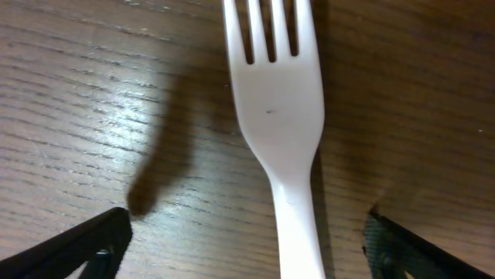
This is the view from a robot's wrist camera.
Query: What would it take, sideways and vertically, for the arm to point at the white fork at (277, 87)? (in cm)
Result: 1.0 cm to the right and 5.3 cm up.
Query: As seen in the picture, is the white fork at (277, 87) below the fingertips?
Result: No.
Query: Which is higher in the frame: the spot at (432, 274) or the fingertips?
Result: The fingertips.
